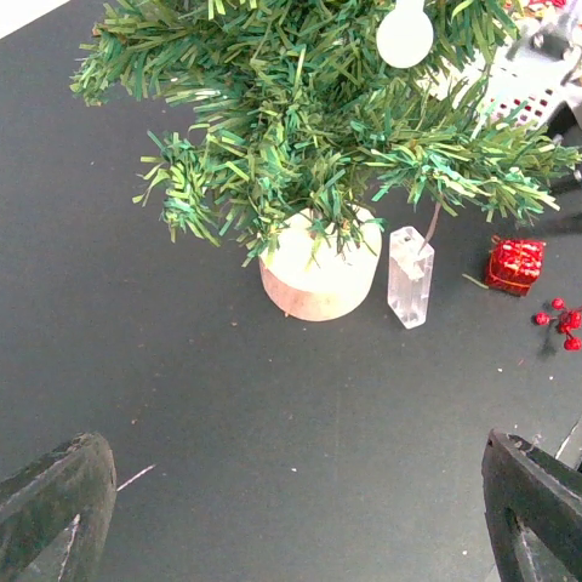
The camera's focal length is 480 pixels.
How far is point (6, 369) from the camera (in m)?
0.362
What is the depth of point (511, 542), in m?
0.083
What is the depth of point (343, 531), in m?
0.314
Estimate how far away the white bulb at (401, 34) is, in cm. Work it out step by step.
Actual span ≈ 1.5 cm
Endpoints: (377, 34), (433, 34)
Apparent span = 433 - 377 = 56 px
Depth = focal length * actual span / apparent span = 480 * 1.5 / 56 = 12.9 cm
